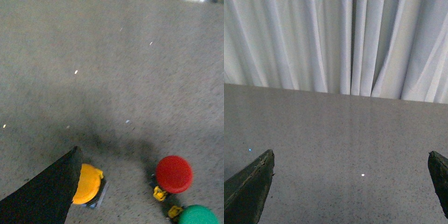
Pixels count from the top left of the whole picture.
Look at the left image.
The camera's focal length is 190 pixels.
> Compute the lateral displacement of the red button located at (174, 174) from the center of the fingertips. (in millimetres)
Right 27 millimeters
> In the wrist-mounted camera's frame, is an up or a down shift needed to point at the yellow button located at (88, 183)?
Down
> Tell me whether the yellow button located at (88, 183) sits left of the fingers.
Yes
> The red button located at (174, 174) relative to the end effector axis, up/down, as seen from the wrist camera? (in millimetres)
Down 79 millimeters
> how far forward along the gripper's axis is the yellow button located at (88, 183) relative to the finger tips
(in millimetres)
Around 49 millimeters
> What is the depth gap between the gripper fingertips and the red button located at (174, 174), along the approach direction only? (in millimetres)
Around 57 millimeters
